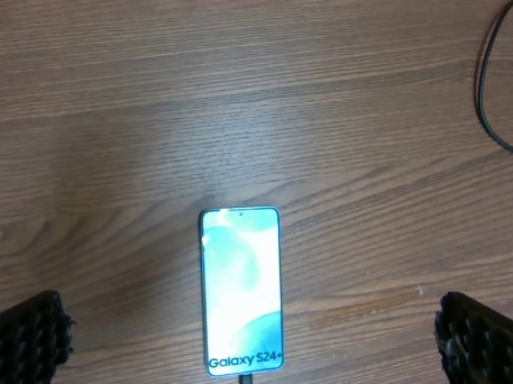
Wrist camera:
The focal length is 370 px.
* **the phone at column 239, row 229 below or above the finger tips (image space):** Above.
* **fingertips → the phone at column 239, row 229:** 247 millimeters.
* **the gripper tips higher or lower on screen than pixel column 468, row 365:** Higher.
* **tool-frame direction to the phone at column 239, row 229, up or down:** Down.
